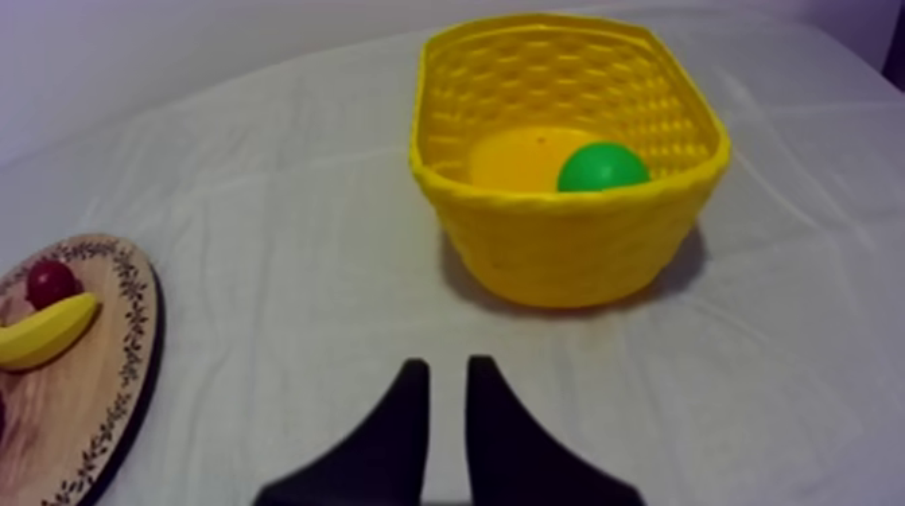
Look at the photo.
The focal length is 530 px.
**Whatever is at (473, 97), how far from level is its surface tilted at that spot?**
81°.

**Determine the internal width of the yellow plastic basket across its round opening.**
21.5 cm.

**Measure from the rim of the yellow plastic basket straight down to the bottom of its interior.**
10.0 cm.

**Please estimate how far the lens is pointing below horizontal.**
48°.

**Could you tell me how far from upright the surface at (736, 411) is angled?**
90°.

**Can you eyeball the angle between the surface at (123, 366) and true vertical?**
80°.

